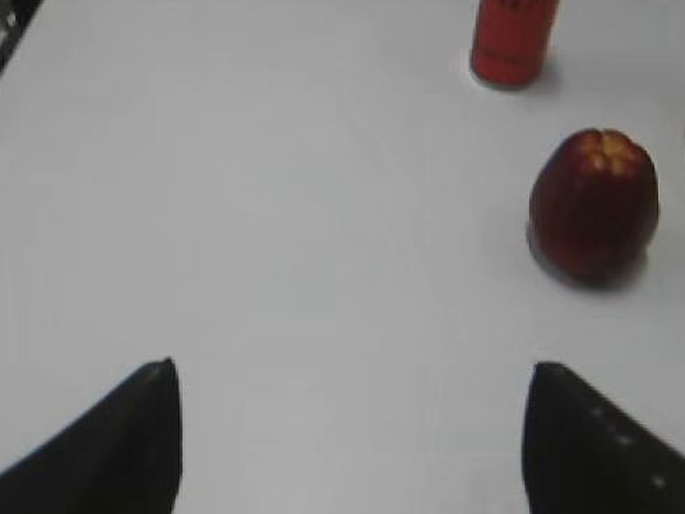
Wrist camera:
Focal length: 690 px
Q1. how far apart the point at <232, 348> and the dark red fruit at pixel <594, 205>
A1. 222 millimetres

Q2. What distance is there between the point at <469, 125> and the point at <75, 468>?
A2. 464 millimetres

Q3. depth of the dark red fruit at pixel <594, 205>
A3. 390 millimetres

